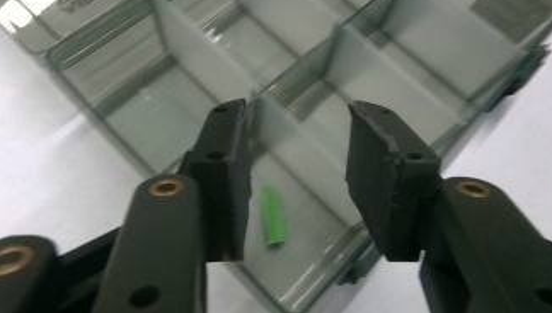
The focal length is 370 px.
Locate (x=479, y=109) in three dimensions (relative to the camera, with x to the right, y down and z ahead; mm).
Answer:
(80, -18, 144)

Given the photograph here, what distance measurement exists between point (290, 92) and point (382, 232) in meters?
0.10

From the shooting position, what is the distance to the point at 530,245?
60mm

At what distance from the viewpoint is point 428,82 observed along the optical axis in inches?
7.77

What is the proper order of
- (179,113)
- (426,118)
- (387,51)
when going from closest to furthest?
1. (426,118)
2. (179,113)
3. (387,51)

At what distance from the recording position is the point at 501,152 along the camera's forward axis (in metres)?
0.19

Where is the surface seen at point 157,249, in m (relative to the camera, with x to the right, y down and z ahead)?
(-0.019, 0.015, 0.059)

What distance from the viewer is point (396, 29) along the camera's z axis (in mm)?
198

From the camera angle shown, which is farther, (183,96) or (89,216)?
(183,96)

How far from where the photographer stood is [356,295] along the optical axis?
0.506ft

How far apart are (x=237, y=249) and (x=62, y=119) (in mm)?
129

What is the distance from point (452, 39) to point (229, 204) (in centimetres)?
15.1

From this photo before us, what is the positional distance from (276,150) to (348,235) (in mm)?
49

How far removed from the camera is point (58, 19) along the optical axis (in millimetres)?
174

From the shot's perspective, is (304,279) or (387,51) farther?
(387,51)

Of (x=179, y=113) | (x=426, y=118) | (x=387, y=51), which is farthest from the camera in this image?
(x=387, y=51)

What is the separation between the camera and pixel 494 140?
0.19 meters

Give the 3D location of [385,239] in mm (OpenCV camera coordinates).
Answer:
(25, 19, 84)

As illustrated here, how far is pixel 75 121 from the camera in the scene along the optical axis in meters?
0.17

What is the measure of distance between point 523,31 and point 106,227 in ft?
0.75

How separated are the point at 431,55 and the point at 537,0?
0.06m

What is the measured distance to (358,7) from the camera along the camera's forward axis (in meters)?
0.21

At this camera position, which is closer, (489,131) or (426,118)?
(426,118)
